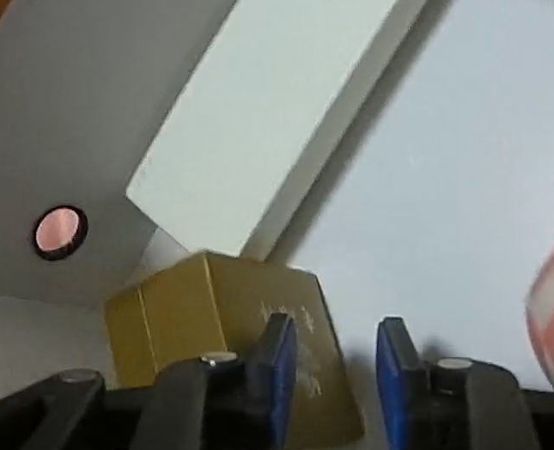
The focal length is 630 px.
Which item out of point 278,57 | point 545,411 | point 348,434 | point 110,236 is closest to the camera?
point 545,411

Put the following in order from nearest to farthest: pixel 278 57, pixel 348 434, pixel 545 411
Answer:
pixel 545 411
pixel 348 434
pixel 278 57

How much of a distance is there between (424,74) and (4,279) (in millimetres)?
161

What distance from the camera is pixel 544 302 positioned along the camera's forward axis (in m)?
0.13

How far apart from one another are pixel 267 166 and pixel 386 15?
0.06 meters

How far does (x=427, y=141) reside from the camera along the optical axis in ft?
0.66

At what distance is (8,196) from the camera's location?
0.656 ft

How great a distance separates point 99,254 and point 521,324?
0.499 ft

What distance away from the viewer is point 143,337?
0.17 metres

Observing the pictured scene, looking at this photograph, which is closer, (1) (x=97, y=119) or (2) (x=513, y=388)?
(2) (x=513, y=388)

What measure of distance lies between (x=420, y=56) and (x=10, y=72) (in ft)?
0.44

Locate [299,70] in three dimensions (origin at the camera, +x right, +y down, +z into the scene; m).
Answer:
(0.007, -0.050, 0.203)

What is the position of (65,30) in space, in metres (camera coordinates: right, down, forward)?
(-0.066, -0.059, 0.185)

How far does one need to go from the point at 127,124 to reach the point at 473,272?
12.7cm

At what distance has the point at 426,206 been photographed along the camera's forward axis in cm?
19.9

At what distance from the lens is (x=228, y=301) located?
160 millimetres

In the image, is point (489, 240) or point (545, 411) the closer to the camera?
point (545, 411)

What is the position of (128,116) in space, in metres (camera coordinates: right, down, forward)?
(-0.052, -0.037, 0.218)

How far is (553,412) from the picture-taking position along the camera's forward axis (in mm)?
85

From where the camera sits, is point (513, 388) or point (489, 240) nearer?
point (513, 388)

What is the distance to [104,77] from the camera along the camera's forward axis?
0.20 meters

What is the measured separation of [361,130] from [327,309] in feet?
0.20

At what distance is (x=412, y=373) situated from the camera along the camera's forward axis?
0.346ft
